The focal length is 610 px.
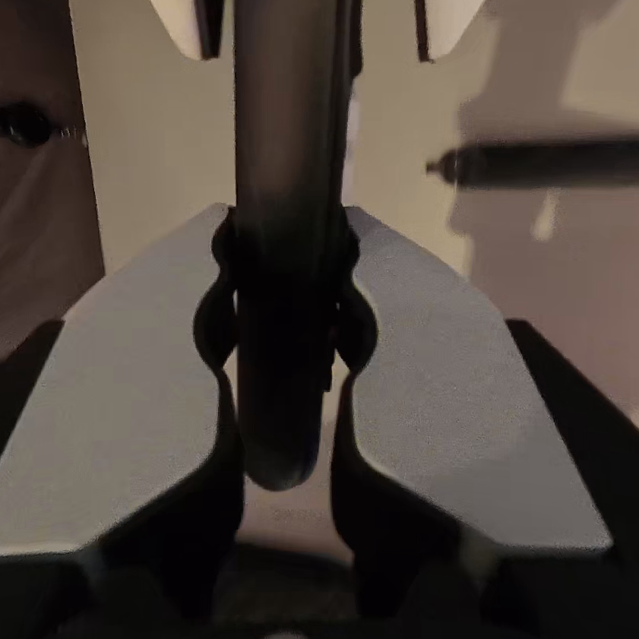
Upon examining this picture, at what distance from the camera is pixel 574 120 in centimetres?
27.1

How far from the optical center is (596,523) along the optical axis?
0.070m

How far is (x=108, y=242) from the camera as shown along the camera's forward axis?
1.287 feet

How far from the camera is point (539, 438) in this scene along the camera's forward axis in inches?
3.11
